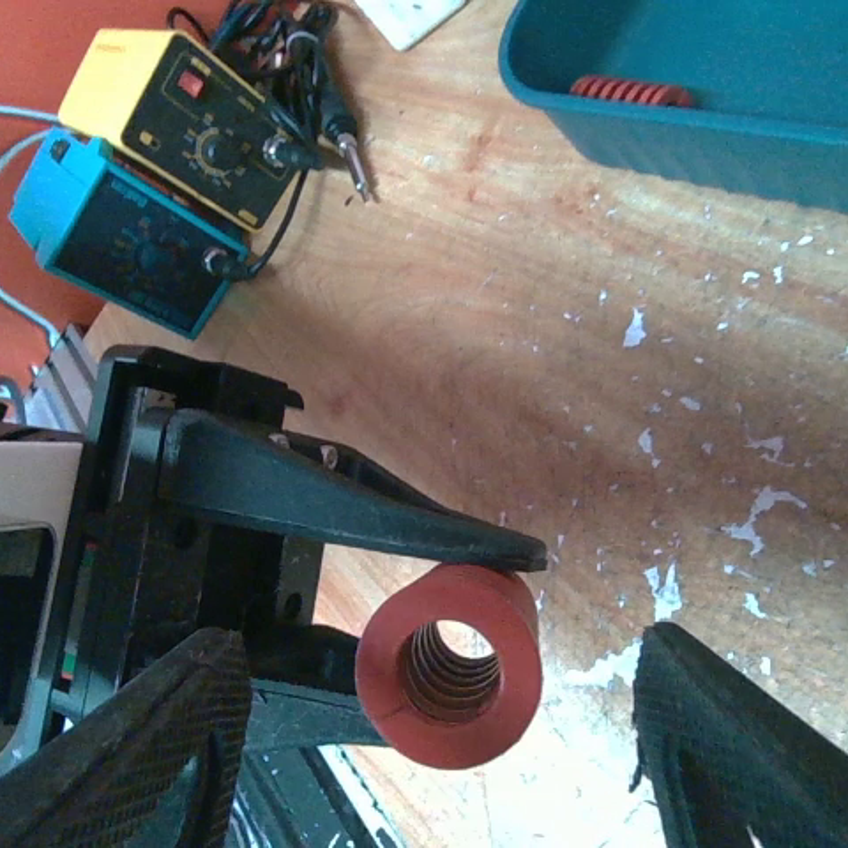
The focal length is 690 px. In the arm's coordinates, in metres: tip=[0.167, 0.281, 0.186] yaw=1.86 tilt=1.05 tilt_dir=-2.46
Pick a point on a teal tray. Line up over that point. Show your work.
Teal tray: pixel (760, 133)
Going straight down, the gripper lands at: (499, 668)
Gap right in the picture ≈ 0.053 m
Gap up in the picture ≈ 0.168 m
Picture right, in the arm's axes = (cos(yaw), sin(yaw)) = (cos(1.86), sin(1.86)) = (-0.285, 0.958)
Picture up, in the arm's axes = (-sin(yaw), cos(yaw)) = (-0.958, -0.285)
Move = gap right × picture right + gap up × picture up = 0.053 × (-0.285, 0.958) + 0.168 × (-0.958, -0.285) = (-0.176, 0.003) m
New position = tip + move = (0.167, 0.281) + (-0.176, 0.003) = (-0.009, 0.284) m
Distance to move = √((-0.176)² + 0.003²) = 0.176 m
Lined up before moving (within 0.02 m)? 0.176 ≥ 0.02, so no
